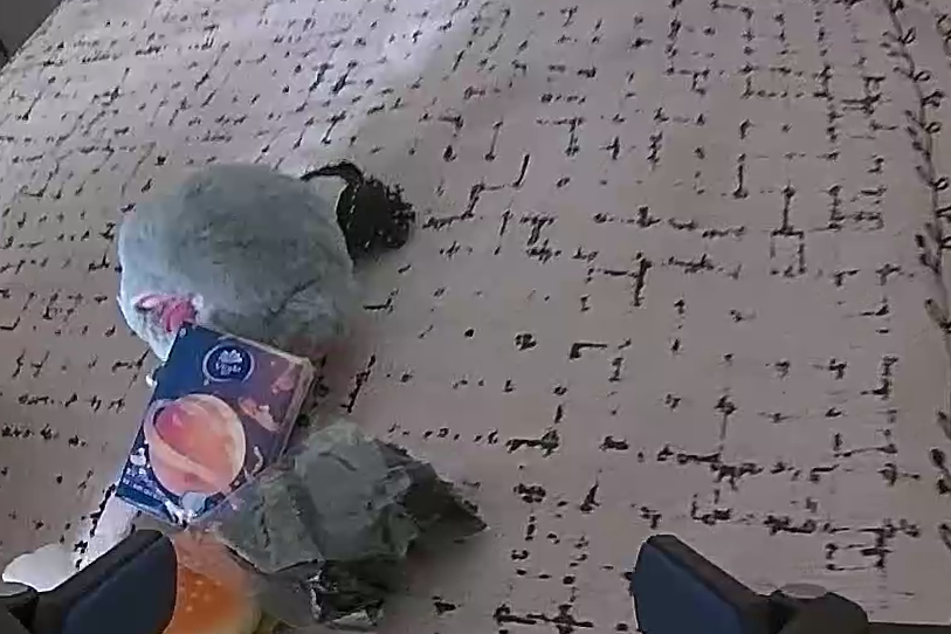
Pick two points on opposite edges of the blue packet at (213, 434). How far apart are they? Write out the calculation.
Real span ≈ 7.1 cm
Edge pixels: (181, 524), (248, 340)
Apparent span = √((248 − 181)² + (524 − 340)²) = 196 px
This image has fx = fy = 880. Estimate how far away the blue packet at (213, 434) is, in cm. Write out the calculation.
Depth = focal length × real span / apparent span = 880 × 7.1 / 196 = 31.9 cm
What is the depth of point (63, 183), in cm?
54.5
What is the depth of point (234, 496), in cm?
29.1
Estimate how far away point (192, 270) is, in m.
0.318
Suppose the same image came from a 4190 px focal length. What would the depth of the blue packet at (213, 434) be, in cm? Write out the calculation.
Depth = focal length × real span / apparent span = 4190 × 7.1 / 196 = 151.8 cm
